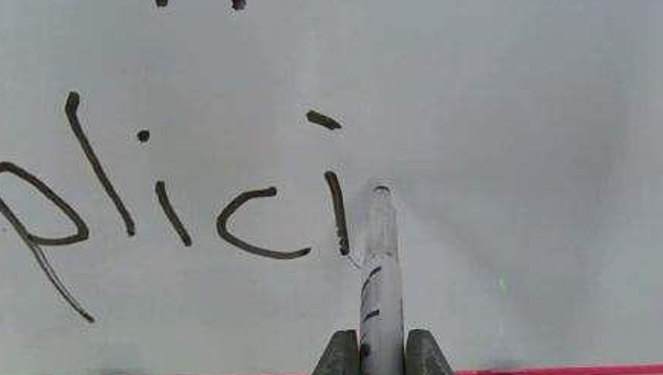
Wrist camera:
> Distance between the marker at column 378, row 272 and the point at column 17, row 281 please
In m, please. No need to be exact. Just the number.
0.13
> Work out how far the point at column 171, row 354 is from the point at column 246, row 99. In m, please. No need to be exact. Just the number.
0.11
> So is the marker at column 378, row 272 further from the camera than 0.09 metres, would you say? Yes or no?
Yes.
